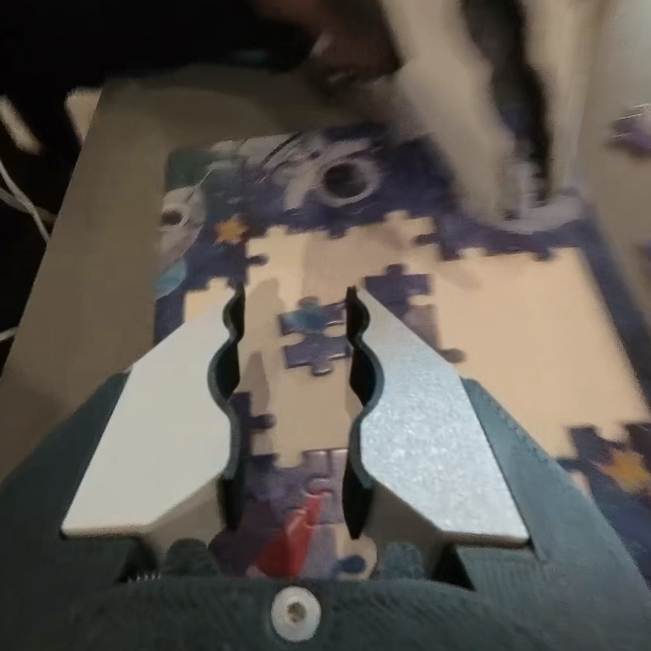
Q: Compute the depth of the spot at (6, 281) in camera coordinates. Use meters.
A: 0.211
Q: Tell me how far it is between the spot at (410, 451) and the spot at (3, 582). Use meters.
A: 0.064
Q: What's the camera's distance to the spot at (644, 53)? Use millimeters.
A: 254
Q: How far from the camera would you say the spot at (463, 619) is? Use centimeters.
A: 5.0
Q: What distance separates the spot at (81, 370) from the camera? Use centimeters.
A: 18.6
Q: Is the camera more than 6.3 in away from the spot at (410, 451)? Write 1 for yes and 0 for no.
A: 0
